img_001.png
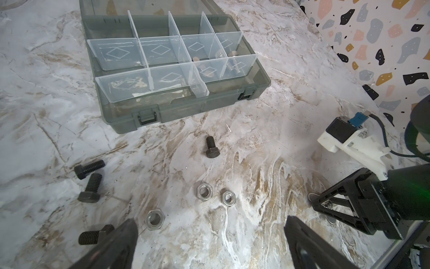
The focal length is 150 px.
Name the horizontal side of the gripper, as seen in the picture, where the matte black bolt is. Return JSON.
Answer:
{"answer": "left"}
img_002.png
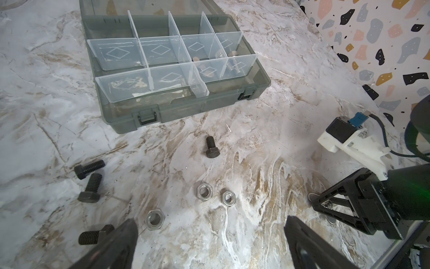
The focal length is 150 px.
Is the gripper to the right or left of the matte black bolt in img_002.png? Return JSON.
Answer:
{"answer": "right"}
